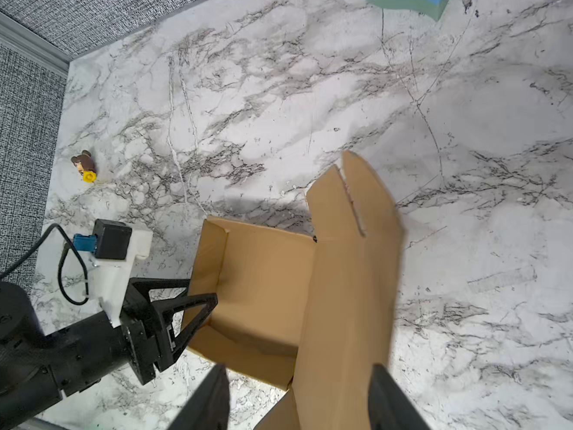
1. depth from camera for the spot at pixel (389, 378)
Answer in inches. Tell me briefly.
3.3in.
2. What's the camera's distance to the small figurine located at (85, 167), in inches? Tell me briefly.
22.9in or so.
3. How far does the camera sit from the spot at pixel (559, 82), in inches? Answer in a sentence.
The depth is 11.0in.
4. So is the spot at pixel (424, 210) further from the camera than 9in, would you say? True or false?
true
